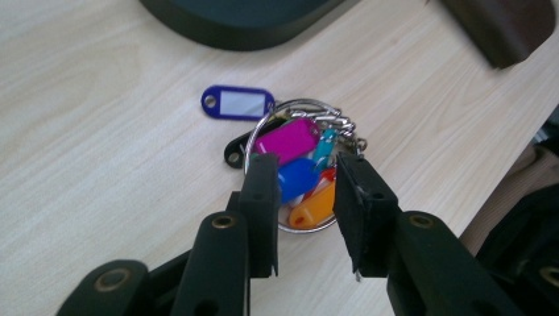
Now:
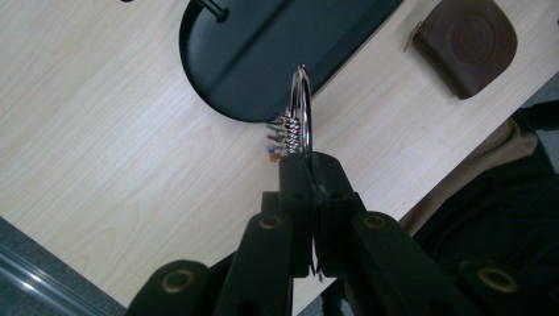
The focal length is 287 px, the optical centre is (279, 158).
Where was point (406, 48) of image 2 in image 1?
[429, 1]
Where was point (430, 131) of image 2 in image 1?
[472, 109]
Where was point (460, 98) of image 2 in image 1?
[503, 67]
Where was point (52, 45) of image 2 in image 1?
out of view
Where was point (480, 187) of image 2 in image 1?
[528, 217]
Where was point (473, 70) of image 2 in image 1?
[521, 24]
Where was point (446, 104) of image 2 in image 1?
[484, 78]
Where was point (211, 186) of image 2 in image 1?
[119, 153]
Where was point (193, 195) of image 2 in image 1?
[74, 168]
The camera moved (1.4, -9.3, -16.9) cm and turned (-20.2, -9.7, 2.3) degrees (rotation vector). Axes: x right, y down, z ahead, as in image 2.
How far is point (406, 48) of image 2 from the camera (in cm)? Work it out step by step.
Match in image 1: (429, 1)
Lens distortion: small
Without the rotation = (429, 1) rotated by (20.2, 9.7, -2.3) degrees = (560, -225)
Disparity in y = -225 - 48 = -273 px
Pixels from centre = -225 - 158 = -383 px
Depth = (focal length × move down - pixels from centre × move ahead) / disparity = (287 × (-9.3) - (-383) × (-16.9)) / (-273) = (-2669.1 - 6472.7) / (-273) = -9141.8 / (-273) = 33.5 cm
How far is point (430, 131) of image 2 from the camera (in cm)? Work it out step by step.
Match in image 1: (472, 109)
Lens distortion: small
Without the rotation = (472, 109) rotated by (20.2, 9.7, -2.3) degrees = (588, -38)
Disparity in y = -38 - 131 = -169 px
Pixels from centre = -38 - 158 = -196 px
Depth = (focal length × move down - pixels from centre × move ahead) / disparity = (287 × (-9.3) - (-196) × (-16.9)) / (-169) = (-2669.1 - 3312.4) / (-169) = -5981.5 / (-169) = 35.4 cm
